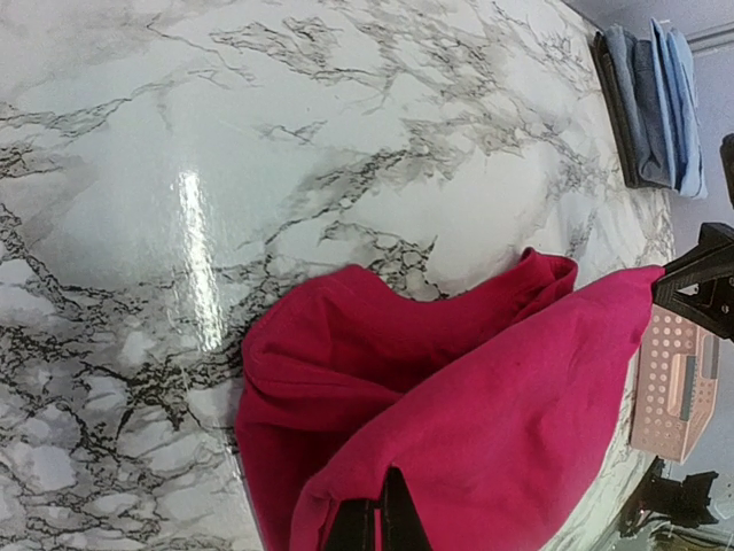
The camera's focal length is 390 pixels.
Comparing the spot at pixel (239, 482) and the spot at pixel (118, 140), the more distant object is the spot at pixel (239, 482).
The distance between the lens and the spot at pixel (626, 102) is 0.374m.
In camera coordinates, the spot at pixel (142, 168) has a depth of 0.136m.
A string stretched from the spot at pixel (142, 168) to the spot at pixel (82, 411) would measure 0.103m.
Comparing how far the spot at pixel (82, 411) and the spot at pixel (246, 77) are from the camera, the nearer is the spot at pixel (82, 411).
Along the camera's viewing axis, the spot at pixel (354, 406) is 0.162m out.
